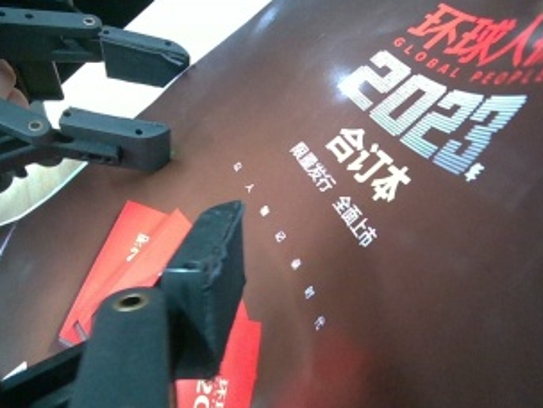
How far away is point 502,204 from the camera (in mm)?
103

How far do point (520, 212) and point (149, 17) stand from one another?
319 millimetres

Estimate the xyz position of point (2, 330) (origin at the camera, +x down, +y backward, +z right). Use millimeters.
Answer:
(55, -178, -117)

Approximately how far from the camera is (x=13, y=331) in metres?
0.17

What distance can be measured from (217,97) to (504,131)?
4.65 inches

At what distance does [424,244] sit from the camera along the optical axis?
0.355 ft

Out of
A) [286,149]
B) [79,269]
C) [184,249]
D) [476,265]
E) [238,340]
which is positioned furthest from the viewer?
[79,269]

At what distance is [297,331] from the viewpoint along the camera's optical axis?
11.5 centimetres

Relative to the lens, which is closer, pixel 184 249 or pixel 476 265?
pixel 184 249

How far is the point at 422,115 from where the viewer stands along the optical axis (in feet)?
0.41

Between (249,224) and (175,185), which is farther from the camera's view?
(175,185)

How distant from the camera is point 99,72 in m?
0.31

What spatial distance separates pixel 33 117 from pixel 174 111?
0.191ft

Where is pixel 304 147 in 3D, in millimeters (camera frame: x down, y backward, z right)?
(-21, -143, 13)

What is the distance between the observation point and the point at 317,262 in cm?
12.2

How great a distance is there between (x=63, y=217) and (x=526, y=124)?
19.4 cm

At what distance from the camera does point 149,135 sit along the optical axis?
0.15 m

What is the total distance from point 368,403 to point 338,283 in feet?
0.11

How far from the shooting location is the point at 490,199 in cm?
10.5

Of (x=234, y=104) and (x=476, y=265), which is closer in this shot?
(x=476, y=265)

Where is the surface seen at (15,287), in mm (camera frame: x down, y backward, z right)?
(38, -185, -117)

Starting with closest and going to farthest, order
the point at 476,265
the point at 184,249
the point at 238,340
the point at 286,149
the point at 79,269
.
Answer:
the point at 184,249, the point at 476,265, the point at 238,340, the point at 286,149, the point at 79,269

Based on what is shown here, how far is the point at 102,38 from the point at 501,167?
0.563 ft
